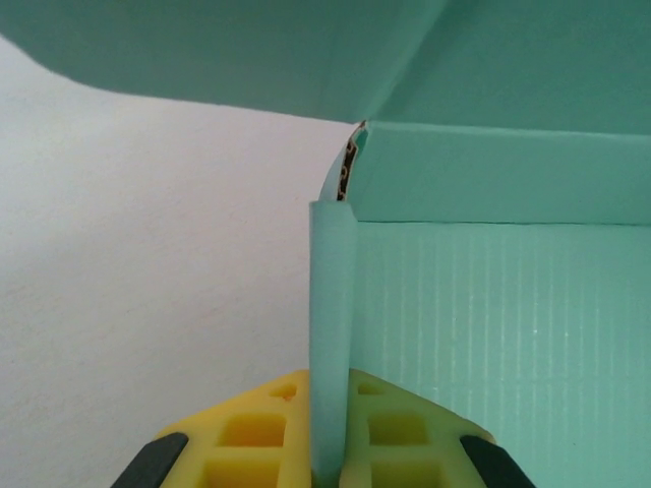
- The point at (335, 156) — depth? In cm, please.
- 17.6 cm or so.
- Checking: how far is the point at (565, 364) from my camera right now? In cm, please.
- That's 14.4 cm.
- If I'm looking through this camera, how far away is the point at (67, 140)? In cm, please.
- 14.3 cm or so.
